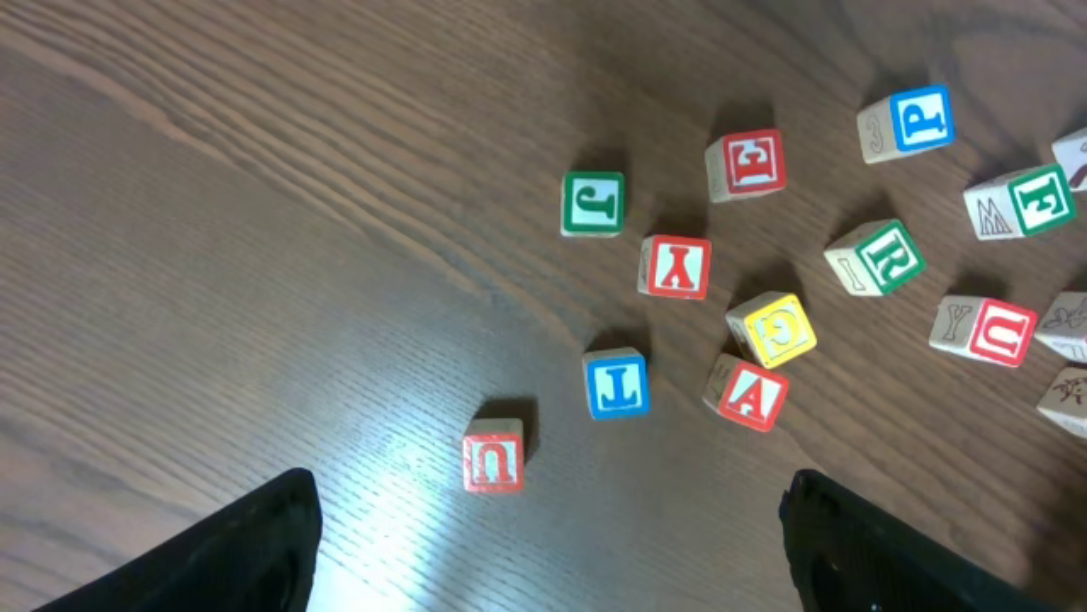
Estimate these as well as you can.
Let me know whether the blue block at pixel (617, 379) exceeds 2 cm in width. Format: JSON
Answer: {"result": true}
